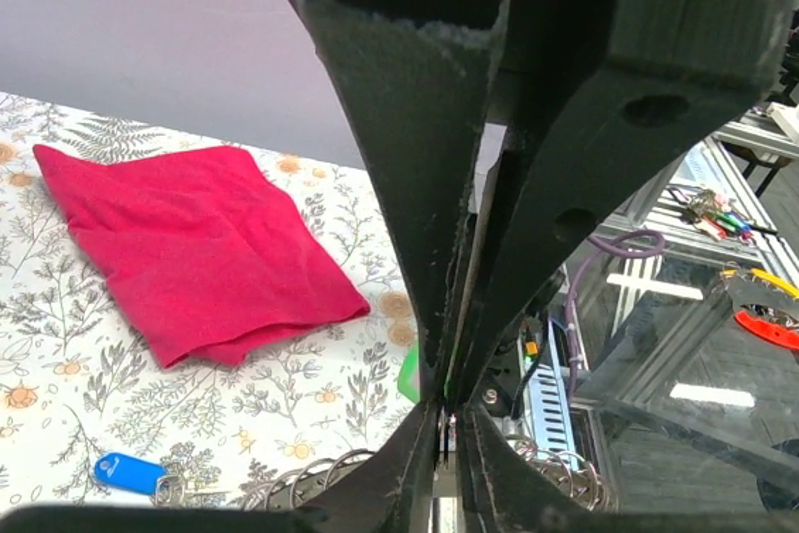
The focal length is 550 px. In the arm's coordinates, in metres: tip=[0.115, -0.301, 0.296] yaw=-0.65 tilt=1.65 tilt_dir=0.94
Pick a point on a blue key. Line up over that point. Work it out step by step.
Blue key: pixel (120, 471)
Going straight down, the gripper lands at: (441, 414)
Gap right in the image ≈ -0.170 m
Gap up in the image ≈ 0.117 m, ignoring height (the point only appears below the landing spot because of the viewpoint)
Image right, in the arm's axes = (cos(yaw), sin(yaw)) = (cos(-0.65), sin(-0.65)) = (0.796, -0.605)
Image up, in the arm's axes = (-sin(yaw), cos(yaw)) = (0.605, 0.796)
Move = gap right × image right + gap up × image up = -0.170 × (0.796, -0.605) + 0.117 × (0.605, 0.796) = (-0.065, 0.196) m
Target = tip + move = (0.115, -0.301) + (-0.065, 0.196) = (0.050, -0.105) m
Distance to move = √((-0.065)² + 0.196²) = 0.206 m
Already lined up (within 0.02 m)? 0.206 ≥ 0.02, so no
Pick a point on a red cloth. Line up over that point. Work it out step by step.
Red cloth: pixel (215, 267)
Going straight down, the gripper lands at: (441, 414)
Gap right in the image ≈ -0.163 m
Gap up in the image ≈ 0.317 m
Image right, in the arm's axes = (cos(yaw), sin(yaw)) = (cos(-0.65), sin(-0.65)) = (0.796, -0.605)
Image up, in the arm's axes = (-sin(yaw), cos(yaw)) = (0.605, 0.796)
Move = gap right × image right + gap up × image up = -0.163 × (0.796, -0.605) + 0.317 × (0.605, 0.796) = (0.062, 0.351) m
Target = tip + move = (0.115, -0.301) + (0.062, 0.351) = (0.177, 0.050) m
Distance to move = √(0.062² + 0.351²) = 0.356 m
Already lined up (within 0.02 m)? 0.356 ≥ 0.02, so no
